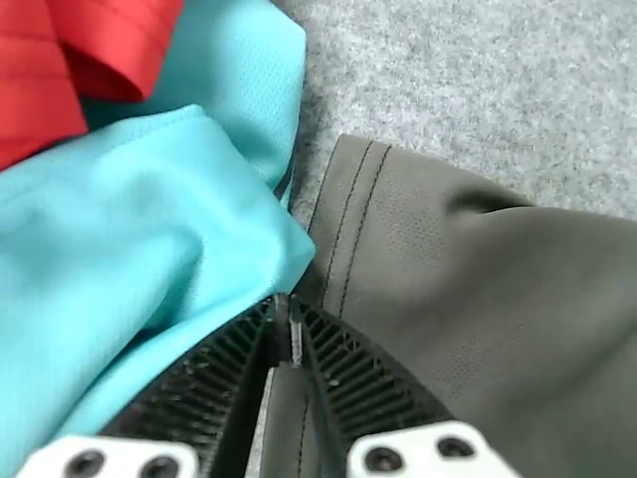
[INFO] distance camera to pixel <632, 399> (centimetres): 14.9
[INFO] distance camera to pixel <459, 236> (centimetres): 15.3
[INFO] distance camera to pixel <217, 185> (centimetres): 12.6
[INFO] distance camera to pixel <273, 56> (centimetres): 14.2
[INFO] distance camera to pixel <545, 68> (centimetres): 17.4
